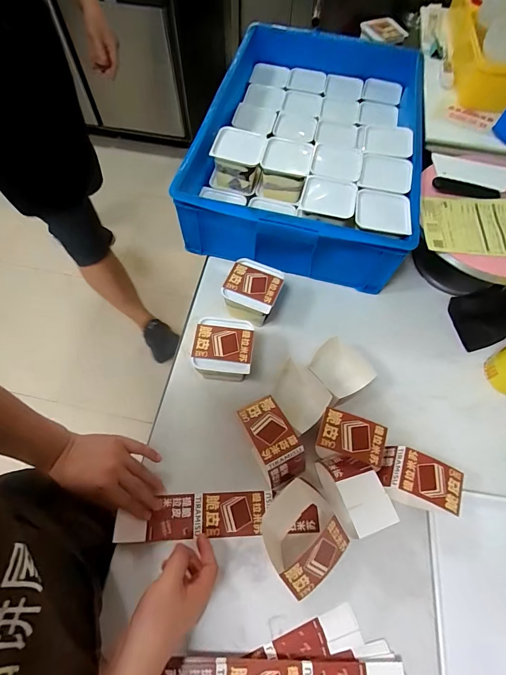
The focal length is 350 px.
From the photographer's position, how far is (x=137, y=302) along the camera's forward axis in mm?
1688

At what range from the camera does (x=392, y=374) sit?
0.642 metres

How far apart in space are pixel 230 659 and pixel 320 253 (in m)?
0.608

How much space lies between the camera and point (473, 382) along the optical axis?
63.9 cm

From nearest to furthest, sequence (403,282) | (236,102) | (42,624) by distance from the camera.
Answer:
(42,624), (403,282), (236,102)

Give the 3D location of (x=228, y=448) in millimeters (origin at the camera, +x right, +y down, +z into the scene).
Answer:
(-40, 183, 576)

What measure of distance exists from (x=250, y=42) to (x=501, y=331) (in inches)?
34.31

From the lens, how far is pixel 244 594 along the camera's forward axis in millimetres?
483

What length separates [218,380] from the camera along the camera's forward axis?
0.624 metres

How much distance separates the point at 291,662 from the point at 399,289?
0.628m

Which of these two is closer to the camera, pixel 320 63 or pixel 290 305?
pixel 290 305

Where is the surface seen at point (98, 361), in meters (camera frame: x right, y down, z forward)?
(-0.720, 0.114, 1.636)

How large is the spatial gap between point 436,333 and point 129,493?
60.4cm

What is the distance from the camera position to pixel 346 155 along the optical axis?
717mm

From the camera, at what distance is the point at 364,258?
62.9cm

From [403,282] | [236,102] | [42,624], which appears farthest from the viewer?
[236,102]

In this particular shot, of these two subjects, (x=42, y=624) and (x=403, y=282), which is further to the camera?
(x=403, y=282)

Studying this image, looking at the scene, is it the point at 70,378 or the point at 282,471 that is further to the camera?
the point at 70,378

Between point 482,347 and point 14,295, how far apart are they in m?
2.190

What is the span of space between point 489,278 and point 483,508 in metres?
0.367

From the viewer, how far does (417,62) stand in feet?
2.814

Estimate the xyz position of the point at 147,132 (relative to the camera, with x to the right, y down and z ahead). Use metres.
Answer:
(-0.656, -1.272, 2.172)

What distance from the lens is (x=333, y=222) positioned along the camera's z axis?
1.981 ft
